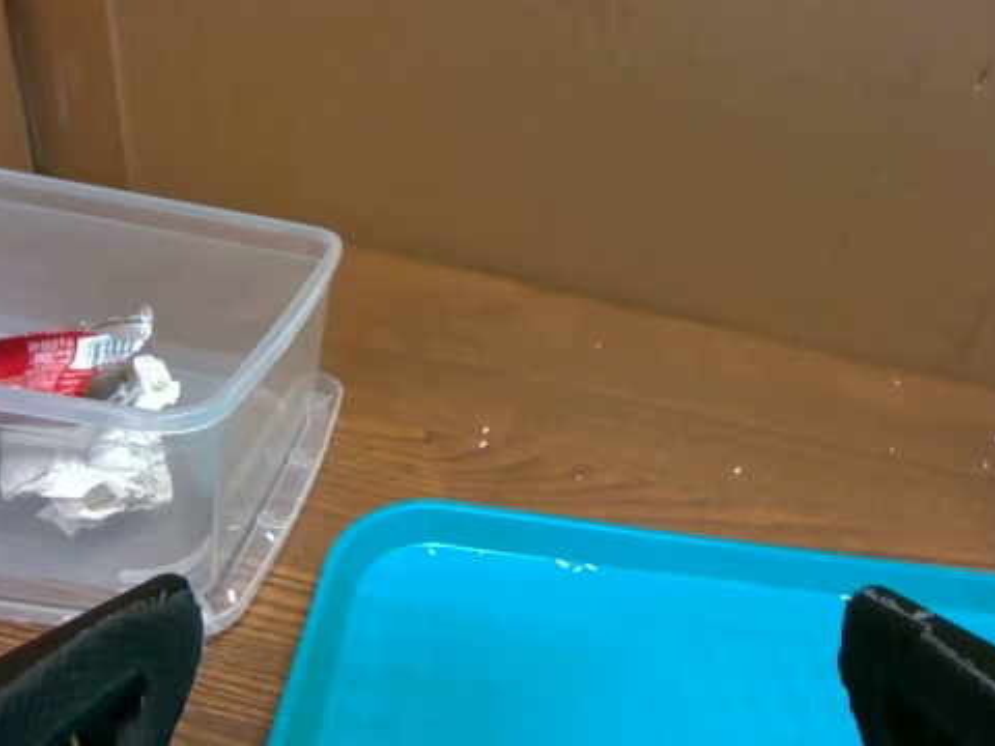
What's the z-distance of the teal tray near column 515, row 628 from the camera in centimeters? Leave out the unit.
28.0
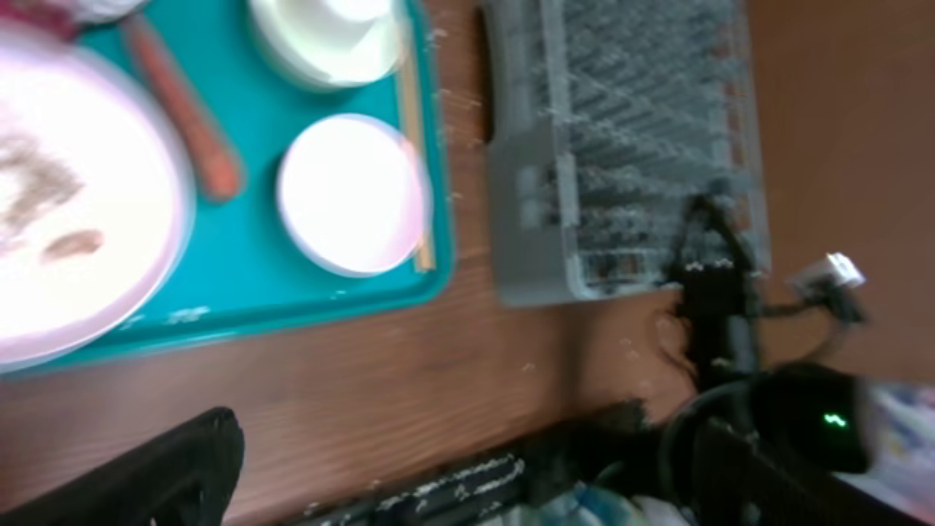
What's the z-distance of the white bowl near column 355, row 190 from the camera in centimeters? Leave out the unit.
39.7
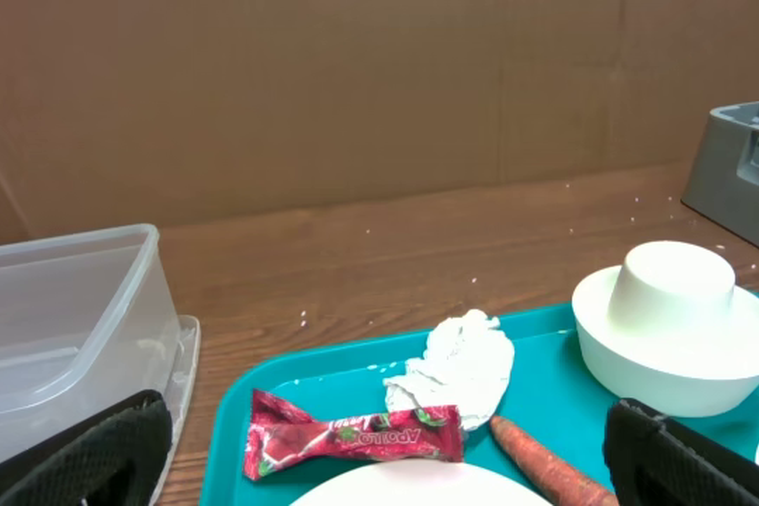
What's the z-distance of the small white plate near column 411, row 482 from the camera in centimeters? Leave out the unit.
24.6
